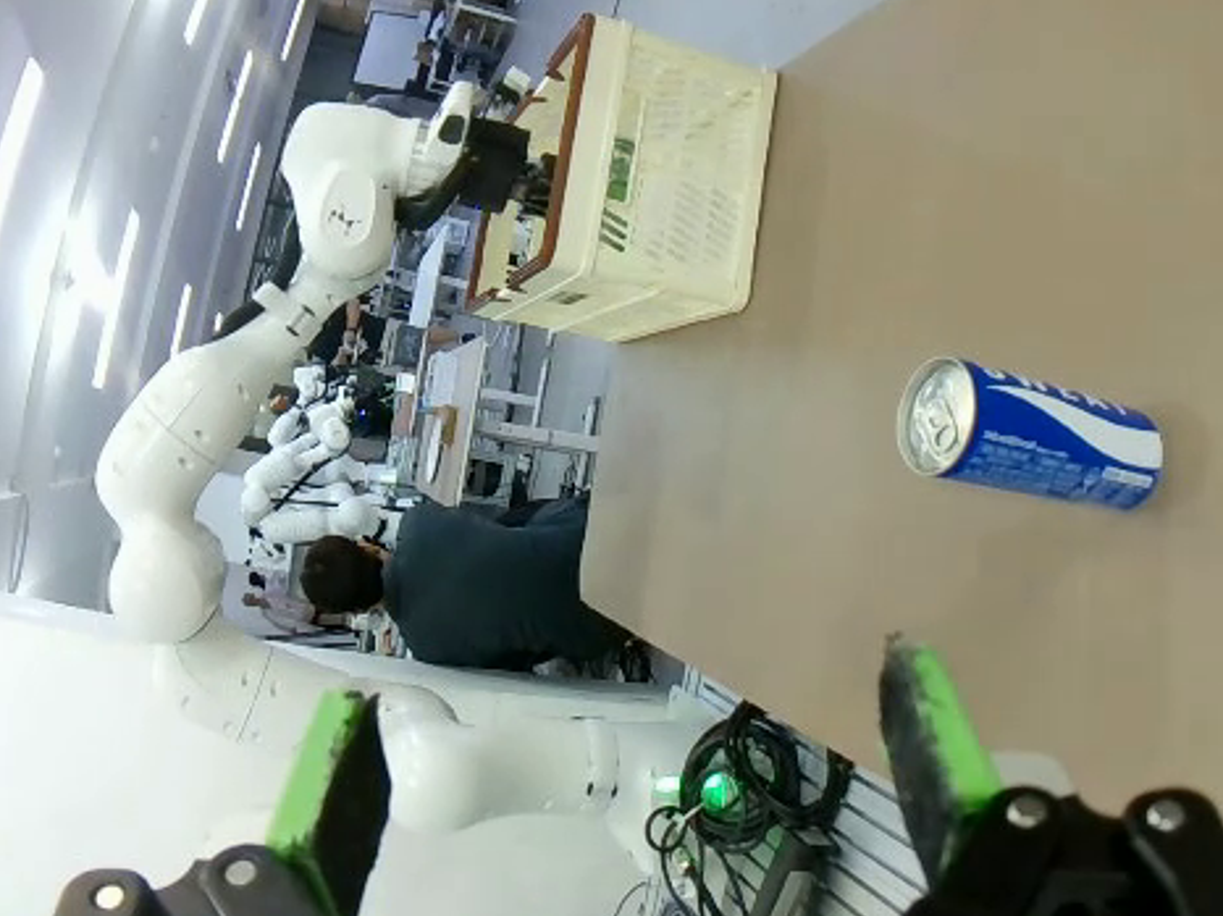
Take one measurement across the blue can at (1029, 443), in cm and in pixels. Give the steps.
True size: about 5.0 cm
Opposite edges: (1020, 492), (1041, 383)
Apparent size = sqrt((1041 - 1020)^2 + (492 - 383)^2) = 111 px
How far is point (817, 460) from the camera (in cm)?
73.3
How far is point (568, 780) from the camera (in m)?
0.957
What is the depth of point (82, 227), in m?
3.430
